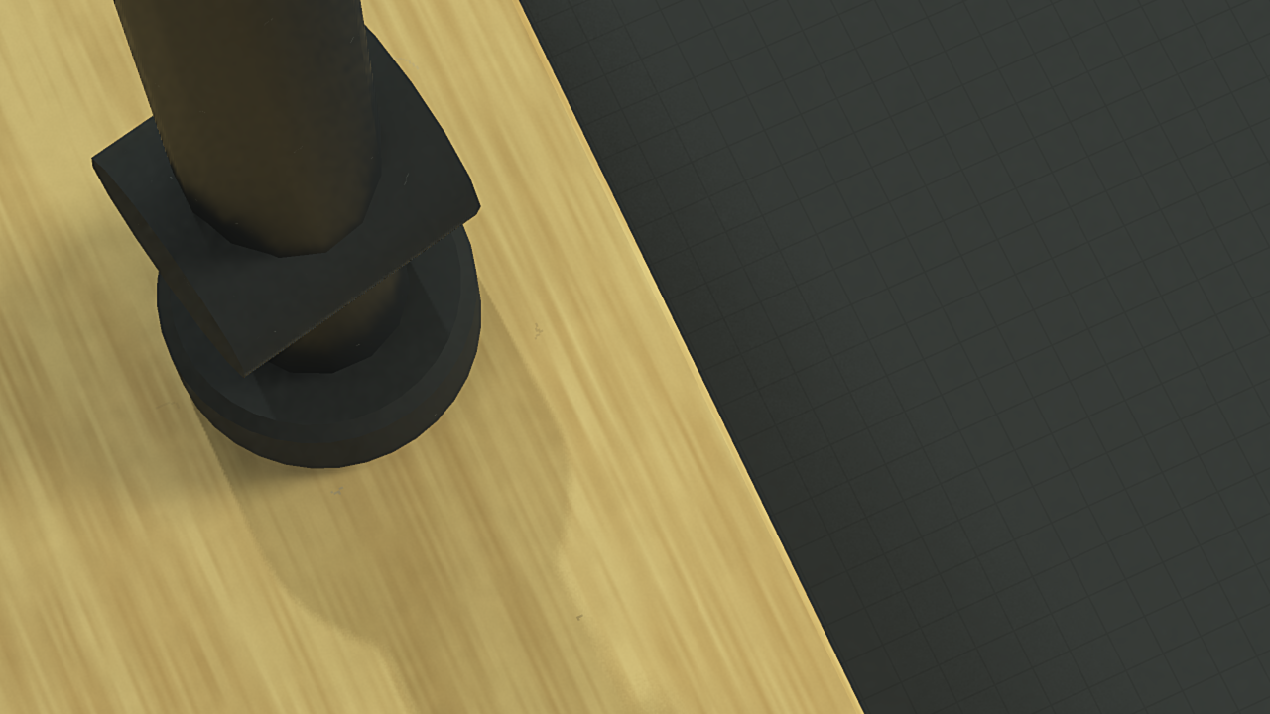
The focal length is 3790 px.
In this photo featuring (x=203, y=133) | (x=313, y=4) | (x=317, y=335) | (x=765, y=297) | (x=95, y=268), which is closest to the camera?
(x=313, y=4)

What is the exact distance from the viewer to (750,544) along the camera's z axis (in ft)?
3.370

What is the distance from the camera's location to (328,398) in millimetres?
1003

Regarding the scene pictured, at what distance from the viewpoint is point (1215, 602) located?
1.878 metres

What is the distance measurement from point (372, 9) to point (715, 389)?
85.5 centimetres

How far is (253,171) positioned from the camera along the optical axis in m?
0.835

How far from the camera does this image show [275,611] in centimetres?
102.3

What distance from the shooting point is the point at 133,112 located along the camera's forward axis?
1063mm

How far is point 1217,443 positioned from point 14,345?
975 mm

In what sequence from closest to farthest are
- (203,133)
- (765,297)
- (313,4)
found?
(313,4)
(203,133)
(765,297)

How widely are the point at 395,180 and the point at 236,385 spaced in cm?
11.8

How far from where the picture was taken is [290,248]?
898 mm

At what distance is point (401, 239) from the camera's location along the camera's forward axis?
3.018 feet

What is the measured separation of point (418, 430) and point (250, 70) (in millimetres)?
268

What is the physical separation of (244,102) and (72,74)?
0.289 m

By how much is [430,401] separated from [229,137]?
20.9cm

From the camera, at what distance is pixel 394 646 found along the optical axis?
1.020 meters

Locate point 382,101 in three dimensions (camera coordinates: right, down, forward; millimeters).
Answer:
(-60, -61, 905)

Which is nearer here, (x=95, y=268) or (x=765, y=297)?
(x=95, y=268)

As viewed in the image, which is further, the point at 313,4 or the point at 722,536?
the point at 722,536

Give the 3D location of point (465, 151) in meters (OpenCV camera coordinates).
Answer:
(-0.047, -0.057, 1.059)

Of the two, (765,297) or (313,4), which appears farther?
(765,297)

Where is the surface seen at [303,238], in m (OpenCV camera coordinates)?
(-0.078, -0.028, 0.893)
